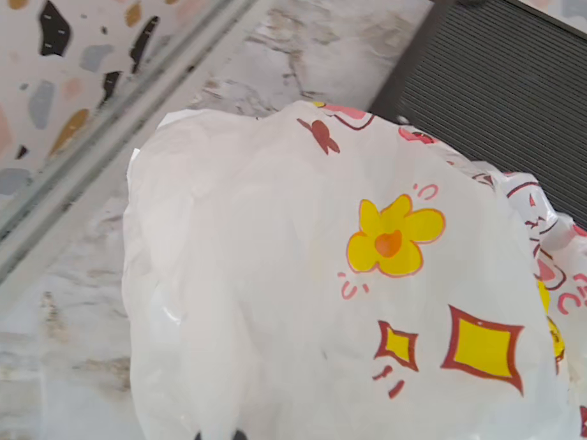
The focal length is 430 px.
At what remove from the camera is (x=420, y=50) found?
34.1 cm

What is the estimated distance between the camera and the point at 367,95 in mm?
399

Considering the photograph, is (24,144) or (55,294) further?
(24,144)

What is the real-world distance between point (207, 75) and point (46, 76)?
0.442 ft

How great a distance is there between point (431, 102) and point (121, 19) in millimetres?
261

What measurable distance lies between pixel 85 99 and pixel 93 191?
0.098m

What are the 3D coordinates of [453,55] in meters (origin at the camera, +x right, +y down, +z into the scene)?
(0.117, -0.117, 0.347)

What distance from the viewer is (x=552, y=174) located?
1.041ft

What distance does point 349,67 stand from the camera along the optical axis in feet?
1.343

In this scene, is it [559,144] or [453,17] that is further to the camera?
[453,17]

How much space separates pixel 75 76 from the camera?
33.2cm

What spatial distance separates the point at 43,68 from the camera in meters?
0.297

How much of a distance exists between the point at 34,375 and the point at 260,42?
1.049 feet

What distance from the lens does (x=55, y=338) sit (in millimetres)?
256

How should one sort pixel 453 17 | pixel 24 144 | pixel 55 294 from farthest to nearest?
pixel 453 17
pixel 24 144
pixel 55 294

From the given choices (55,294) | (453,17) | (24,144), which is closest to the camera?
(55,294)

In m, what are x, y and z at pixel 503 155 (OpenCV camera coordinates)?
(0.137, -0.041, 0.314)

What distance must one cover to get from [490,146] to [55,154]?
0.338 m

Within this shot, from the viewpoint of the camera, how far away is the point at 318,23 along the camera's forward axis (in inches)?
16.80

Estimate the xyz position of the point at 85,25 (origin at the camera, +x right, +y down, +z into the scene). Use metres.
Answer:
(-0.167, -0.145, 0.316)

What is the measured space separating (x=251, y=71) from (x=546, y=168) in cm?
23.6

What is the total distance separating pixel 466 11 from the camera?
14.58 inches
